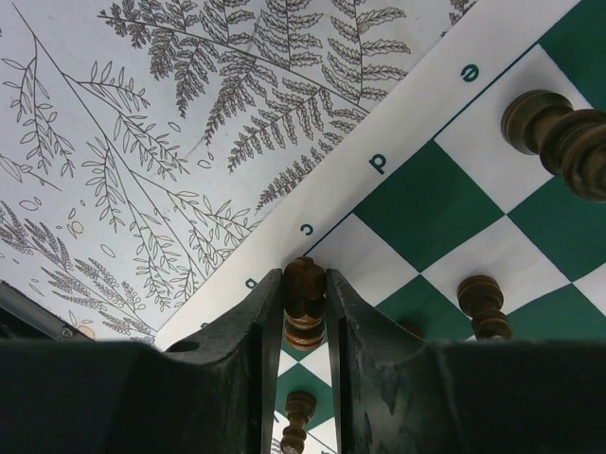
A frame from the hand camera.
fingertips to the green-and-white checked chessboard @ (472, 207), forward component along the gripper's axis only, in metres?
0.007 metres
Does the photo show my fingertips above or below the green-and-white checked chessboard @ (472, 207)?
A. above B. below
B
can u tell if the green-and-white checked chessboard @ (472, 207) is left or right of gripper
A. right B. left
A
